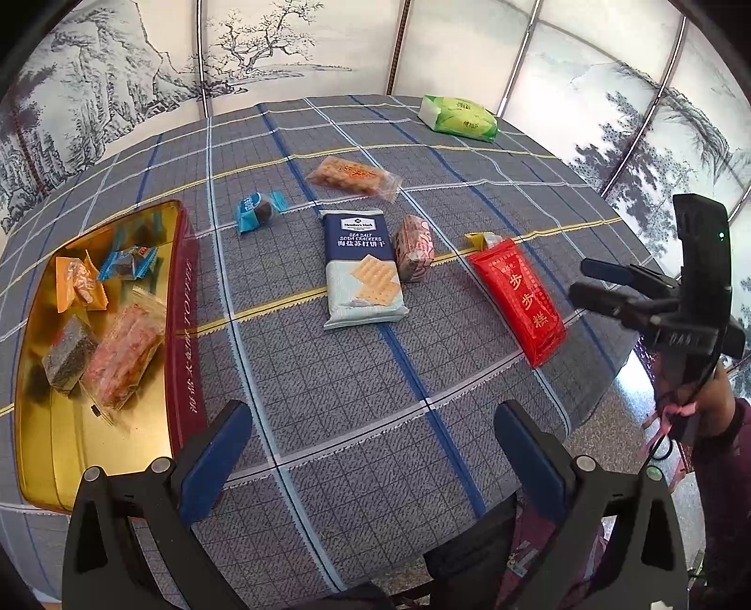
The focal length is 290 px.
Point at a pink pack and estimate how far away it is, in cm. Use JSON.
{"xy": [413, 249], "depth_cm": 21.8}
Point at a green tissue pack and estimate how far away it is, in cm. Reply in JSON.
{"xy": [458, 118], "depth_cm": 41.2}
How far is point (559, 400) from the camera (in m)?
0.200
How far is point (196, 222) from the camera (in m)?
0.245
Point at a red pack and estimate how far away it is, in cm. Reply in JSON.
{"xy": [517, 301], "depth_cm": 22.1}
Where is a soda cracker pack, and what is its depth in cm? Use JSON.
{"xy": [362, 270], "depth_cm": 21.9}
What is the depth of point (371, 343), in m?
0.205
